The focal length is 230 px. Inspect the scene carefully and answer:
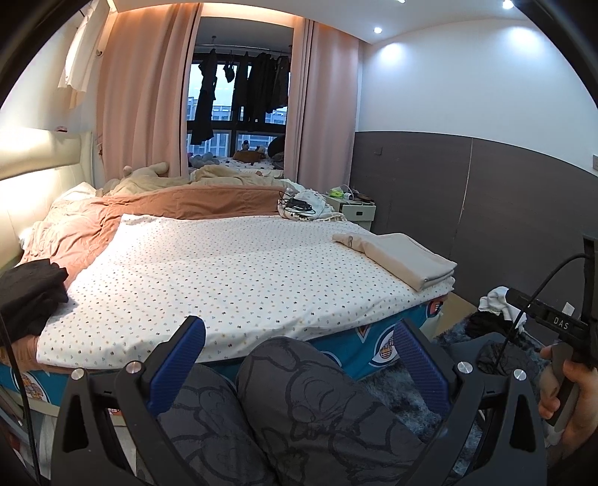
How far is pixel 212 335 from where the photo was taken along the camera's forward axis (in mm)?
404

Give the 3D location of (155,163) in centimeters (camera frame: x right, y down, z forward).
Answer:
(-115.1, -74.3, 152.6)

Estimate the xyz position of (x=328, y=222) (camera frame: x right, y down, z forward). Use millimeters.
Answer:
(159, -157, 1139)

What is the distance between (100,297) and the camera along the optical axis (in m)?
0.437

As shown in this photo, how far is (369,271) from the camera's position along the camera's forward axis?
26.65 inches

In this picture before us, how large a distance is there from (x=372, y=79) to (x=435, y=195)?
138.3cm

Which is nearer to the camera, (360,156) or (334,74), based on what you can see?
(334,74)

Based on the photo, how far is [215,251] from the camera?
72.3cm

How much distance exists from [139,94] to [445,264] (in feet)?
7.334

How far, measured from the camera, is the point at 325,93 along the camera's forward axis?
5.672ft

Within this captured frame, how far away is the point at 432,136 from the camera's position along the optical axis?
138.1 centimetres

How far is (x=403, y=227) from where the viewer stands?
1.812m

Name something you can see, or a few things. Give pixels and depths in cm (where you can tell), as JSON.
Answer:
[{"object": "dotted white sheet", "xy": [232, 269], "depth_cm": 61.1}, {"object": "dark folded garment", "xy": [30, 292]}, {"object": "folded beige garment", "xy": [400, 258], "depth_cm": 66.6}, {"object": "brown duvet", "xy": [157, 209], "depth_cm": 99.7}]

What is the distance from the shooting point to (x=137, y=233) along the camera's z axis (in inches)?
31.79

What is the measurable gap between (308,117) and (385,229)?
124.0 cm

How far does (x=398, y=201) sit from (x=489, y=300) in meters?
1.150

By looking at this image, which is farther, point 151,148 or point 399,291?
point 151,148

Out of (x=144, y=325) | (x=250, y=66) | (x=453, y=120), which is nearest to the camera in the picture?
(x=144, y=325)
